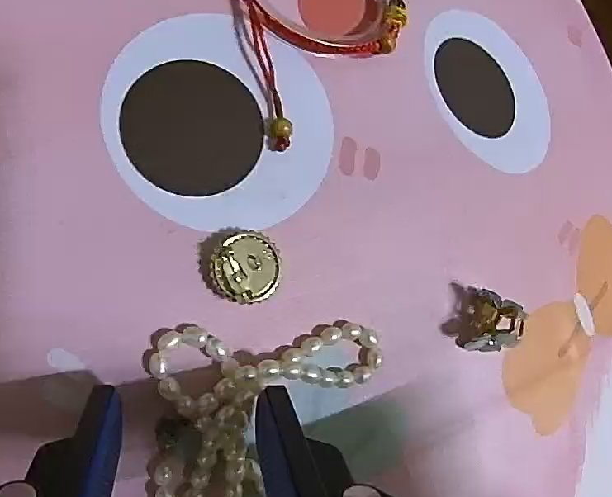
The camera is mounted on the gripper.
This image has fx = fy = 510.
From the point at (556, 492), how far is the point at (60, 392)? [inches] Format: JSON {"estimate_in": 7.7}
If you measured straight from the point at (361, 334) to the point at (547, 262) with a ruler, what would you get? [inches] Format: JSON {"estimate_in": 3.6}
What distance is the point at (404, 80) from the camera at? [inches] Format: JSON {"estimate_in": 6.7}
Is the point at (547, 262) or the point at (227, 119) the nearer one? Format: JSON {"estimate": "point at (227, 119)"}
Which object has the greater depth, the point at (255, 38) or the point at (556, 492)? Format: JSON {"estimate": "point at (556, 492)"}
